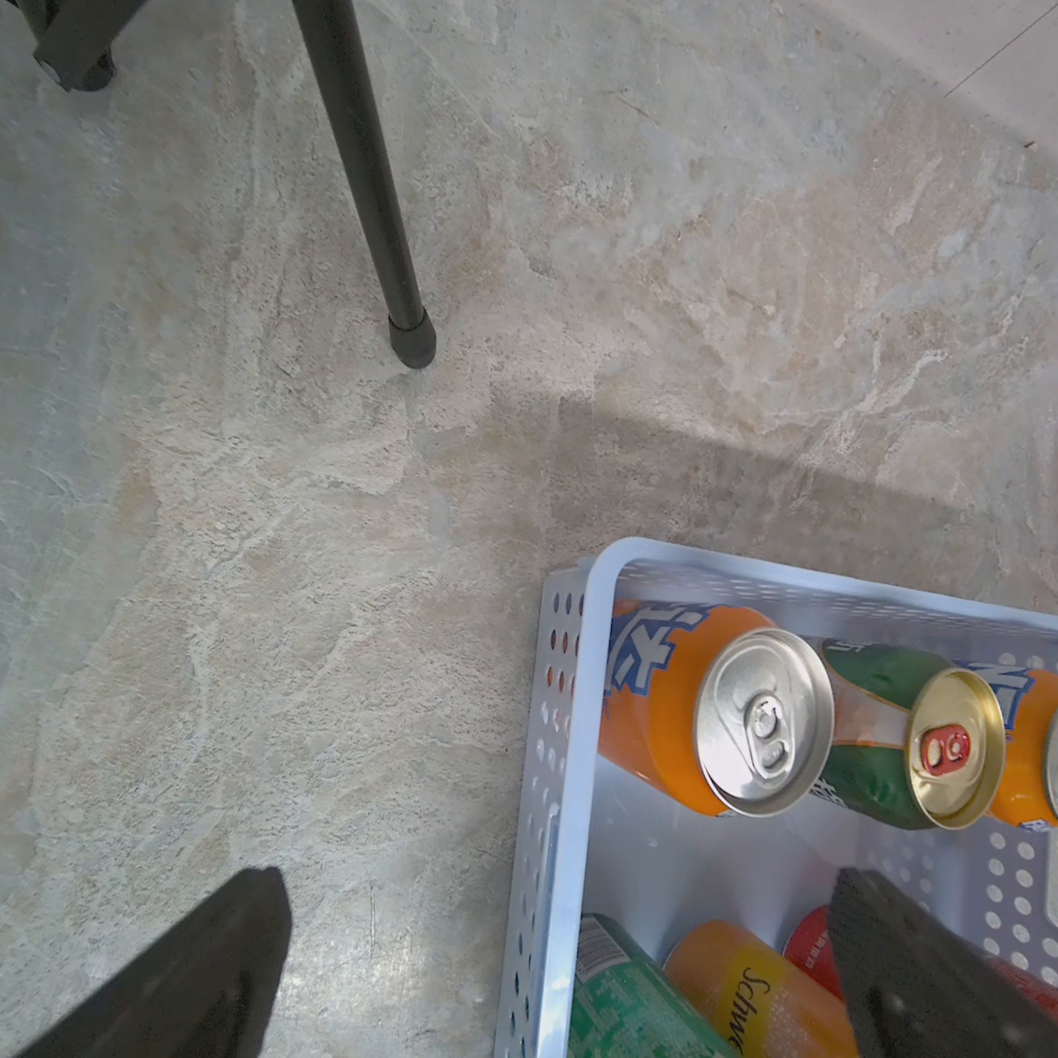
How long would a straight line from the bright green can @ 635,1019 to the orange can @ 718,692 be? 12 centimeters
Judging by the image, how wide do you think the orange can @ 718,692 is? 7 centimeters
